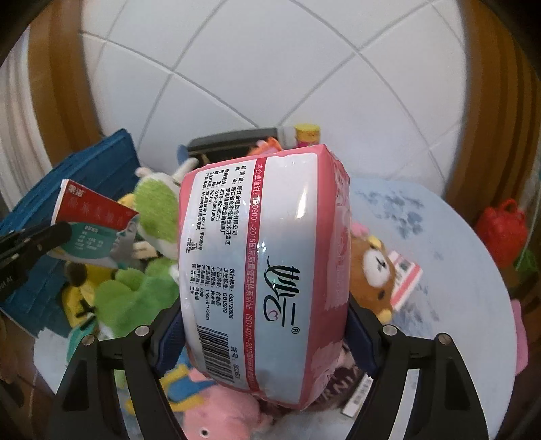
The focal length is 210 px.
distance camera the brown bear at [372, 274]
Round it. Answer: Maybe 23 cm.
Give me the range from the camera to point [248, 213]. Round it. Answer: 8 cm, roughly.
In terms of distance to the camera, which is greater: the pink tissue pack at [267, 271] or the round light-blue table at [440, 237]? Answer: The round light-blue table, I'd say.
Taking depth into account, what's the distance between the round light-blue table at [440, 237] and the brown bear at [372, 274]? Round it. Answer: Just about 41 cm.
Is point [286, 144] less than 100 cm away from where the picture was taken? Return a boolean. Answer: True
